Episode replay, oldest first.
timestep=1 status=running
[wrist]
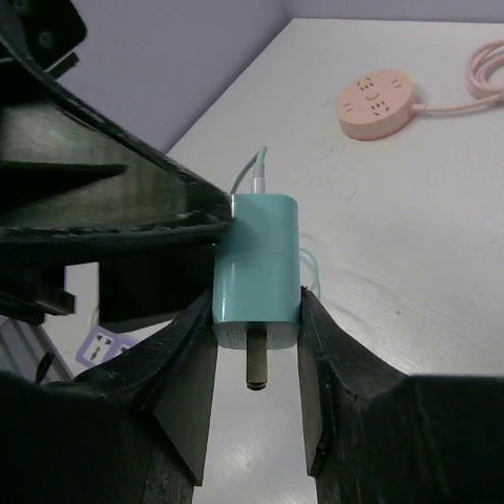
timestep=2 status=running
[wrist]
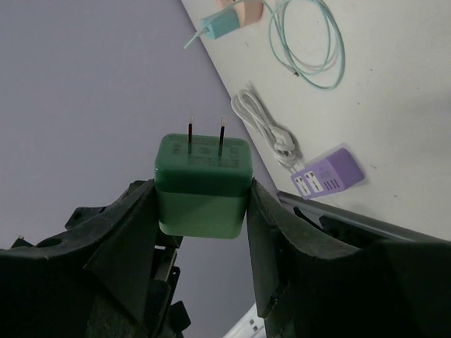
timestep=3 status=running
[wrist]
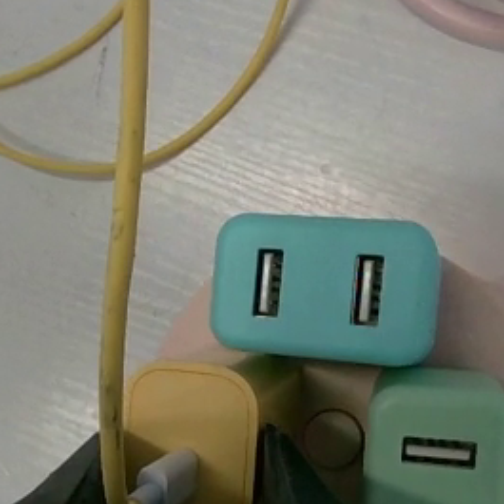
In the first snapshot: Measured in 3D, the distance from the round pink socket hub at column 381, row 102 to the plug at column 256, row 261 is 45.5 cm.
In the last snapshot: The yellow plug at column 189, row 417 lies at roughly 14.0 cm from the camera.
